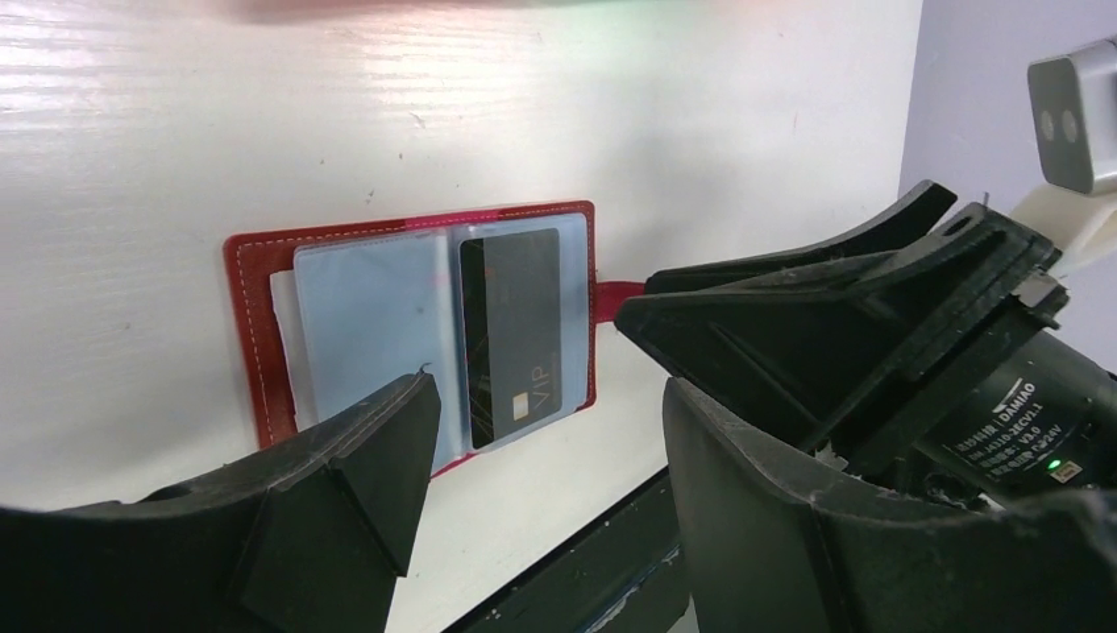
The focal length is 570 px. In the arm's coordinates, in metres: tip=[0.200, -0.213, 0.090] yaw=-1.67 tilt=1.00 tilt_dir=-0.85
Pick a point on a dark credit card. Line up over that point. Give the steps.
Dark credit card: pixel (510, 263)
Where the gripper would land: (394, 334)
Error right in the image: about 0.053 m
Error up in the image: about 0.020 m
Image right, in the arm's axes = (cos(yaw), sin(yaw)) = (cos(-1.67), sin(-1.67)) = (-0.099, -0.995)
Image up, in the arm's axes = (-sin(yaw), cos(yaw)) = (0.995, -0.099)
Move = error right * image right + error up * image up = 0.053 * (-0.099, -0.995) + 0.020 * (0.995, -0.099) = (0.015, -0.055) m
Target = tip + move = (0.200, -0.213) + (0.015, -0.055) = (0.215, -0.268) m
Length of the move = sqrt(0.015^2 + (-0.055)^2) = 0.057 m
Lined up to begin with (within 0.02 m)? 0.057 >= 0.02, so no
